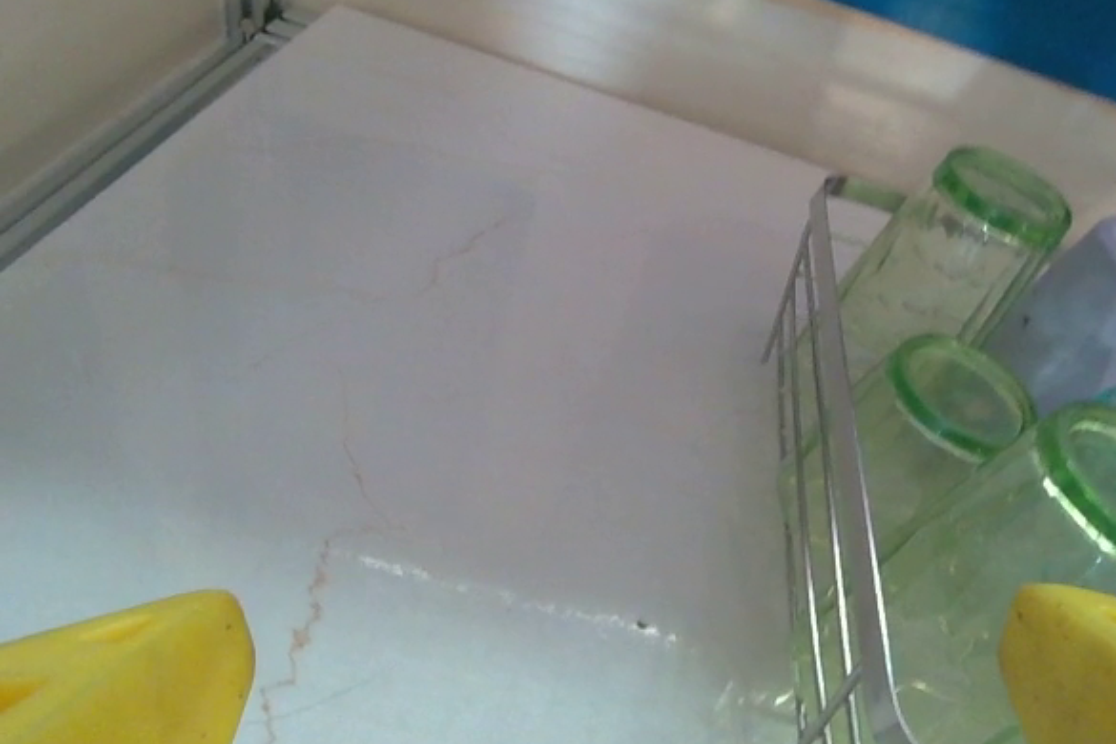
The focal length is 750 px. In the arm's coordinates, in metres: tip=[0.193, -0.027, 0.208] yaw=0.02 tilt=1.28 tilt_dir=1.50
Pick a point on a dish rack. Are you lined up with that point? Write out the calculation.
Dish rack: at (863, 697)
Where the gripper would land, going straight down: below the picture
Error right in the picture ≈ 0.102 m
Error up in the picture ≈ 0.042 m
Picture right, in the arm's axes = (cos(yaw), sin(yaw)) = (cos(0.02), sin(0.02)) = (1.000, 0.020)
Picture up, in the arm's axes = (-sin(yaw), cos(yaw)) = (-0.020, 1.000)
Move = error right × picture right + error up × picture up = 0.102 × (1.000, 0.020) + 0.042 × (-0.020, 1.000) = (0.101, 0.044) m
New position = tip + move = (0.193, -0.027) + (0.101, 0.044) = (0.294, 0.017) m
Distance to move = √(0.101² + 0.044²) = 0.110 m
Lined up (within 0.02 m)? 0.110 ≥ 0.02, so no
